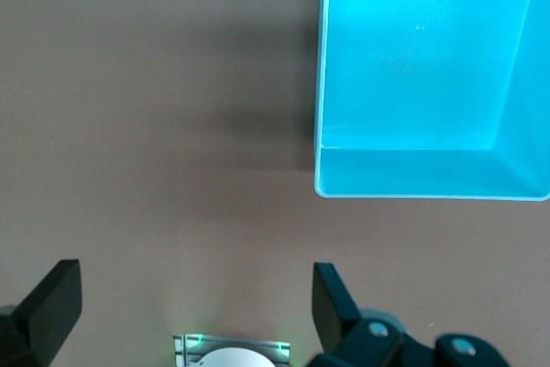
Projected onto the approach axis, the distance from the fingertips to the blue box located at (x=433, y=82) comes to 0.307 m.
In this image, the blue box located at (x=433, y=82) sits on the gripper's right.
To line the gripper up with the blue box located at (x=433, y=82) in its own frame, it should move 0.257 m right and 0.080 m up.
